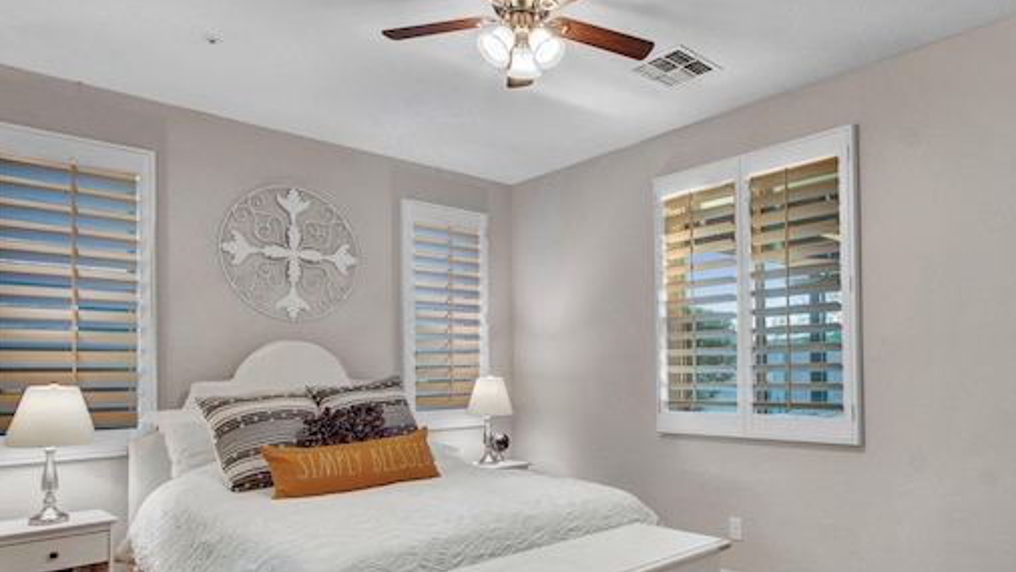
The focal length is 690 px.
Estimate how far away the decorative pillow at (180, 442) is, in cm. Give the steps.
Opposite edges: (171, 409), (191, 471)
True size: about 30.4 cm
Apparent size = sqrt((191 - 171)^2 + (471 - 409)^2) = 65 px
Depth = focal length * true size / apparent size = 690 * 30.4 / 65 = 322.7 cm
